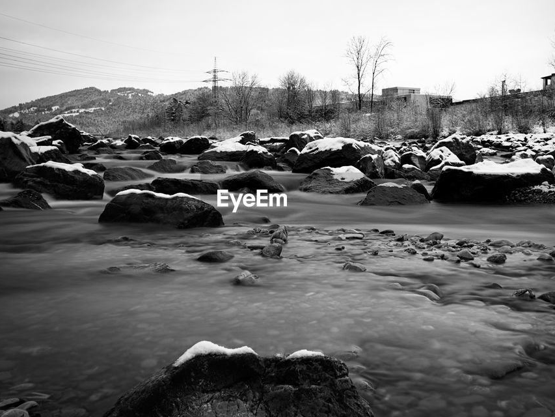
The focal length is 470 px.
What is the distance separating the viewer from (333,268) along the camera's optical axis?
4.11m

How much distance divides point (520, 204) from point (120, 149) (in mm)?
20923

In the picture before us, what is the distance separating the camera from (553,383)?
1925 millimetres

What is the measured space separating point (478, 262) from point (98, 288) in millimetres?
3154

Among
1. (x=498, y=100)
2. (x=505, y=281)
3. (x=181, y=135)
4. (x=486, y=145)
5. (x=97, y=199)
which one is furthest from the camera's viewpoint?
(x=181, y=135)

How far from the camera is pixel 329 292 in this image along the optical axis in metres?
3.40

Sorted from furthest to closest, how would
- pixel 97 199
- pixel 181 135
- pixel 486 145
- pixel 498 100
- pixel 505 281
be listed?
pixel 181 135 > pixel 498 100 > pixel 486 145 > pixel 97 199 > pixel 505 281

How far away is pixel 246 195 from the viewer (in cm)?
996

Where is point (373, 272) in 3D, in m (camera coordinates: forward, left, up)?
(3.94, -0.82, -0.54)

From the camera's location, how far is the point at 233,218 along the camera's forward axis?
7.40 metres

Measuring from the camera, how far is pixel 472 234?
640 cm

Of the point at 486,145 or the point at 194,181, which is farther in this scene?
the point at 486,145

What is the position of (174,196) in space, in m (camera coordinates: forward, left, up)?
(6.76, 1.42, 0.17)

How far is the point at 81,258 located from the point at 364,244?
2.92 metres

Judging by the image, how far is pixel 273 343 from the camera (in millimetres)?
2543

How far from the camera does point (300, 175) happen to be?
536 inches

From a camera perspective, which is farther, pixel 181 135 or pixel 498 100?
pixel 181 135

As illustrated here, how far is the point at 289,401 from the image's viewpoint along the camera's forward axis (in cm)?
157

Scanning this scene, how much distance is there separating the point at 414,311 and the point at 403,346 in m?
0.57

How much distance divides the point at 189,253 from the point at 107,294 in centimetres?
140

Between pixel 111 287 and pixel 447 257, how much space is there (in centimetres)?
292

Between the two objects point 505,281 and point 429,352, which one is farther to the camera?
point 505,281

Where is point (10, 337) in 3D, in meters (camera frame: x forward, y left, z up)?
(2.75, 1.44, -0.70)
